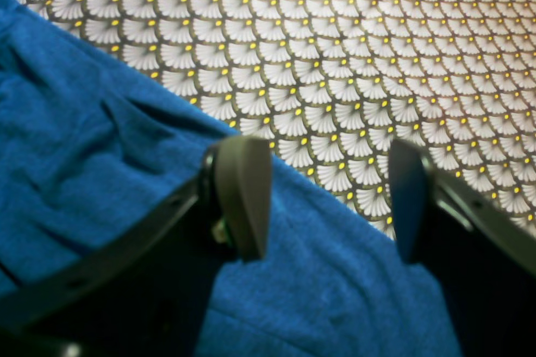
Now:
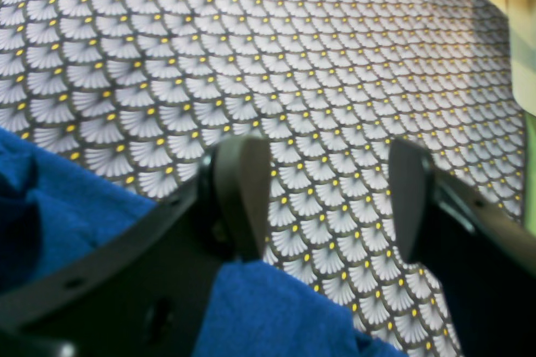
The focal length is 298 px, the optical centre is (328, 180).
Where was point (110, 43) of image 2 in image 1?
[296, 44]
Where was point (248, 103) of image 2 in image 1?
[410, 105]
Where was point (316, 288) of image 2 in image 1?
hidden
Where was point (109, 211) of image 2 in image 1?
[297, 198]
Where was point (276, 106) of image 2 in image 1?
[437, 111]
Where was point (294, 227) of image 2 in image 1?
hidden
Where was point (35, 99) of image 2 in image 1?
[240, 92]
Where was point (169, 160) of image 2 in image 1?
[341, 156]
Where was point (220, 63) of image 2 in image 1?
[384, 65]
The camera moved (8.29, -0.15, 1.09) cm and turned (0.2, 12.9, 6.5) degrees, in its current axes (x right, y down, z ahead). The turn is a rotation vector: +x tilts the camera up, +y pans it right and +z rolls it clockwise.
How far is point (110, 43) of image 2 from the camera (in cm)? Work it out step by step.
Match in image 1: (296, 44)
Lens distortion: small
Without the rotation = (296, 44) rotated by (-0.2, -12.9, -6.5) degrees = (209, 46)
Parallax in x = 209 − 110 = 99 px
Pixels from centre = 209 − 328 = -119 px
Depth = (focal length × move right − pixels from centre × move ahead) / parallax = (298 × 8.29 − (-119) × 1.09) / 99 = (2470.42 − (-129.71)) / 99 = 2600.13 / 99 = 26.3 cm
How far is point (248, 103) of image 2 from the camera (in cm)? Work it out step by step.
Match in image 1: (410, 105)
Lens distortion: small
Without the rotation = (410, 105) rotated by (-0.2, -12.9, -6.5) degrees = (332, 104)
Parallax in x = 332 − 248 = 84 px
Pixels from centre = 332 − 328 = 4 px
Depth = (focal length × move right − pixels from centre × move ahead) / parallax = (298 × 8.29 − 4 × 1.09) / 84 = (2470.42 − 4.36) / 84 = 2466.06 / 84 = 29.4 cm
